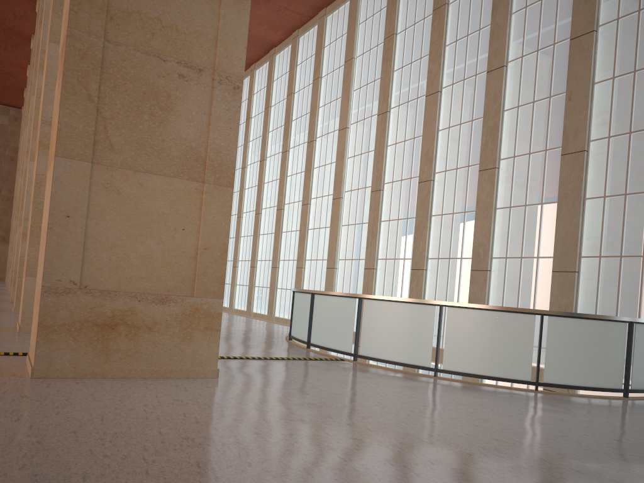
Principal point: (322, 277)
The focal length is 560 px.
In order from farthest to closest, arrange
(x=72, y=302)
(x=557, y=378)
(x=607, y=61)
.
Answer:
(x=607, y=61)
(x=557, y=378)
(x=72, y=302)

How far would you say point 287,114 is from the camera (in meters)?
33.7

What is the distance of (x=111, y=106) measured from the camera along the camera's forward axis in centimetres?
926

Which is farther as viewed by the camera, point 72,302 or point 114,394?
point 72,302

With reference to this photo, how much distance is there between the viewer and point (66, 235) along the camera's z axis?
8.93 m

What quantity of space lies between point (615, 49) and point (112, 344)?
50.1 ft

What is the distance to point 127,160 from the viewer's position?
9404mm

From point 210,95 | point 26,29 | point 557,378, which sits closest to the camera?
point 210,95

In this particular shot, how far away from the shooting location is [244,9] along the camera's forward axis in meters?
10.4

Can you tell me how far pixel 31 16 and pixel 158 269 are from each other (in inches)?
1323

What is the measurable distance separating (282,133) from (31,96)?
13.9 meters

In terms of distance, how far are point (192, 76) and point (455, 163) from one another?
43.1 ft

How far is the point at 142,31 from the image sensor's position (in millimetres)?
9480

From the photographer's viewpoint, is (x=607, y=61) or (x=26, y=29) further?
(x=26, y=29)

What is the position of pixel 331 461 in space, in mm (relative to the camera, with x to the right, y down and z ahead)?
(101, 1908, 5791)

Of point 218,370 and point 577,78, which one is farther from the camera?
point 577,78

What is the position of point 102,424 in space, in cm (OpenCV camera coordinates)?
(-253, 169, 642)

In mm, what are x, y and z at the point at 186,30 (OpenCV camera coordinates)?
(-2399, -4382, 9853)

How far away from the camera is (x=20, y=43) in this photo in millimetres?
39205

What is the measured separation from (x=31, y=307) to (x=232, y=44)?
894 cm

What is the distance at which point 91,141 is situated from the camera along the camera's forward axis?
29.8 ft

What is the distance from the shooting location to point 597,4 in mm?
16102

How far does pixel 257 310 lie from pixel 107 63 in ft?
87.8
